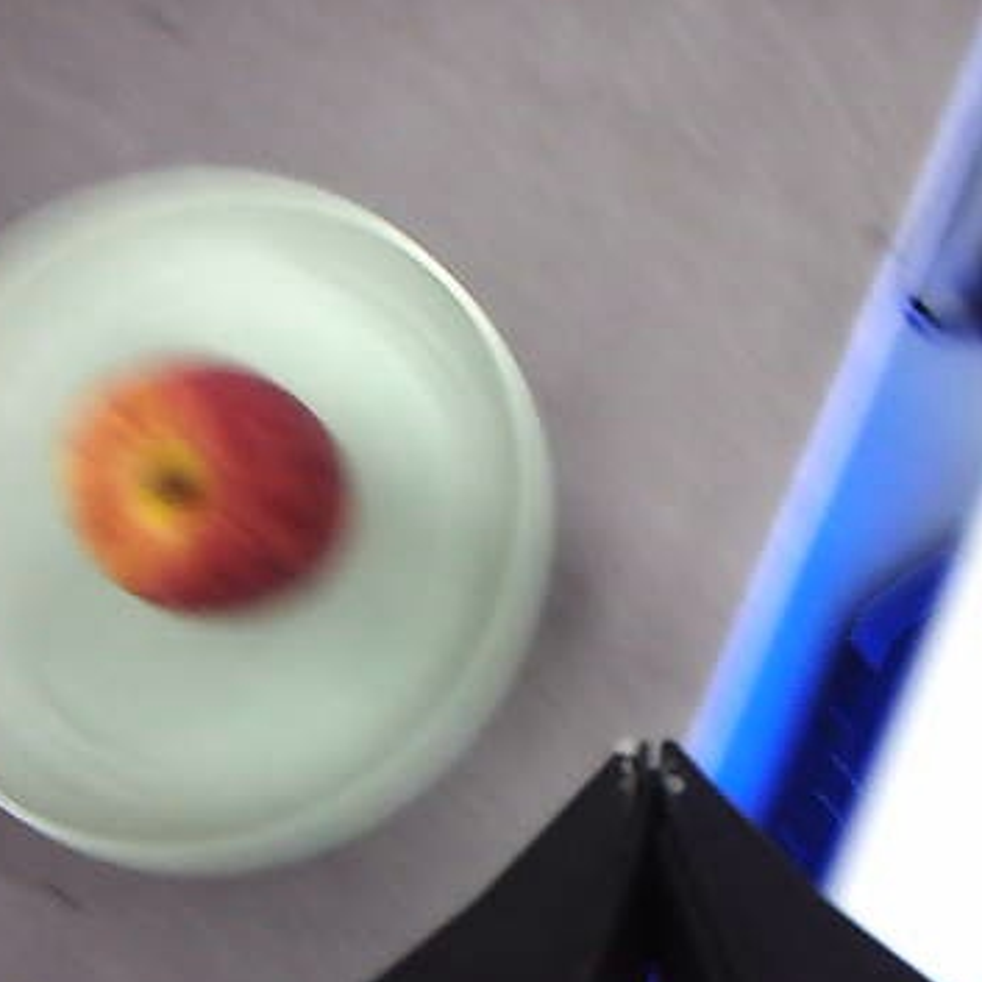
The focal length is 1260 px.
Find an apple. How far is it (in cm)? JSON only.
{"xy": [204, 479], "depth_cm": 33.1}
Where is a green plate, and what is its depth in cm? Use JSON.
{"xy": [162, 738], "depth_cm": 37.7}
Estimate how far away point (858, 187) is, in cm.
40.7
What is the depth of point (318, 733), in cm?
37.6
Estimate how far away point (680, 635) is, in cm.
38.1
